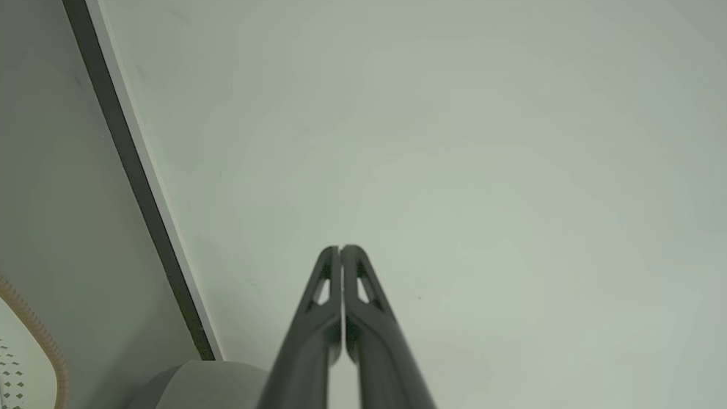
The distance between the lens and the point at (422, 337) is 88.7 cm.
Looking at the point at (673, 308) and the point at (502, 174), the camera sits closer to the point at (502, 174).
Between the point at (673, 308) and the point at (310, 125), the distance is 90.6 cm.
